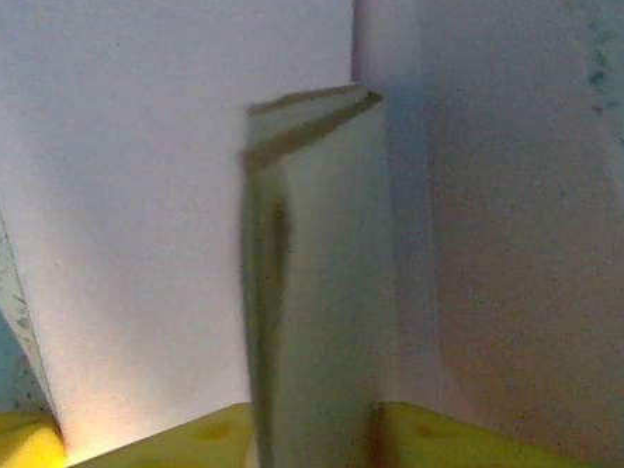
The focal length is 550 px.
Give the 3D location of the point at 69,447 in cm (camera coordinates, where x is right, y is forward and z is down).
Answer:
(-7.0, 16.0, 6.2)

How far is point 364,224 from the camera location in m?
0.092

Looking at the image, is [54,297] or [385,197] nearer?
[385,197]

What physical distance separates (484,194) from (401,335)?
0.108 ft

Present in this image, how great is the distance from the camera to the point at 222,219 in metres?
0.118

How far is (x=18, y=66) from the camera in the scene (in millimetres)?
126

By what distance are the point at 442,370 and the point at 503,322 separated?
0.053 feet

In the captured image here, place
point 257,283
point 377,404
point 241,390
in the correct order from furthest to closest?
1. point 241,390
2. point 377,404
3. point 257,283

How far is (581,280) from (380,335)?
0.036 meters

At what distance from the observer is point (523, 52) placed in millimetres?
88

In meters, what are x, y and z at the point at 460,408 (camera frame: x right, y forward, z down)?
(0.030, 0.111, 0.035)

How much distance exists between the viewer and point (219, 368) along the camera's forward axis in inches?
5.12

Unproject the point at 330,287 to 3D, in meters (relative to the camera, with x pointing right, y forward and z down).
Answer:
(0.003, 0.081, 0.008)

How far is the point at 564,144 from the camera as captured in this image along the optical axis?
0.294 feet

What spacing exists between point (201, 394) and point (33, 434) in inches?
2.06

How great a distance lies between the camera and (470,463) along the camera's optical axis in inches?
2.79

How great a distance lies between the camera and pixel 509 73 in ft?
0.294

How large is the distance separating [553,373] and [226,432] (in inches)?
2.40

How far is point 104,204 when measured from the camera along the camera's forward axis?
12.9cm

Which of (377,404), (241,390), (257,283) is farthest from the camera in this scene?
(241,390)

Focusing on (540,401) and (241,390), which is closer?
(540,401)

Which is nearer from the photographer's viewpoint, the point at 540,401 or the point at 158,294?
the point at 540,401

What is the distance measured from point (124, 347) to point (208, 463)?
3.04 inches
